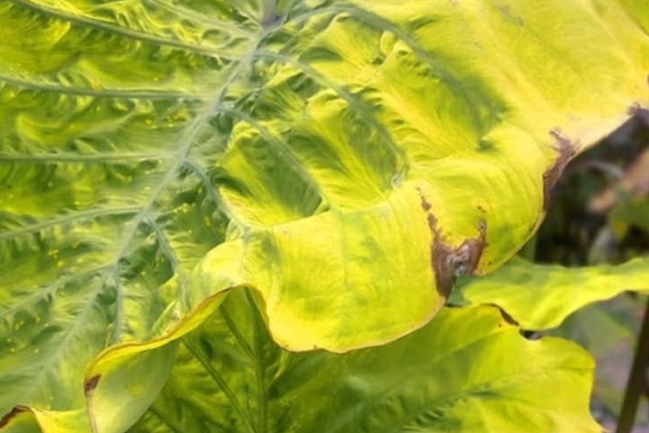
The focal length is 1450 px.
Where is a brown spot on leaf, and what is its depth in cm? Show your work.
Location: (453, 253)
Edges: (420, 195), (449, 294)
Apparent size = √((449 - 420)² + (294 - 195)²) = 103 px
True size ≈ 5.5 cm
Distance from the camera = focal length × true size / apparent size = 1450 × 5.5 / 103 = 77.4 cm
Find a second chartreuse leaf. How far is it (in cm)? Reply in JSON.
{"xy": [228, 67], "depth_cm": 94.5}
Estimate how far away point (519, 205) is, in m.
0.798
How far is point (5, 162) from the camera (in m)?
0.871
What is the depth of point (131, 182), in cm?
88.4
